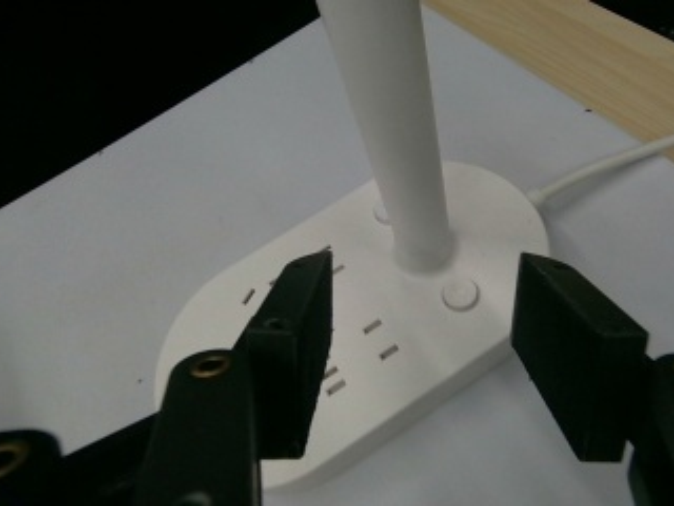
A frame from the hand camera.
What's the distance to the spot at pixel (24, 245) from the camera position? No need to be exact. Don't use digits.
thirty-two centimetres
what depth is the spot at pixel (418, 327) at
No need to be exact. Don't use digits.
eighteen centimetres
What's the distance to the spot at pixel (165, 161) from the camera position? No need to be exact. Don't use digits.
thirty-two centimetres
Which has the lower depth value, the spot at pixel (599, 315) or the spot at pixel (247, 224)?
the spot at pixel (599, 315)
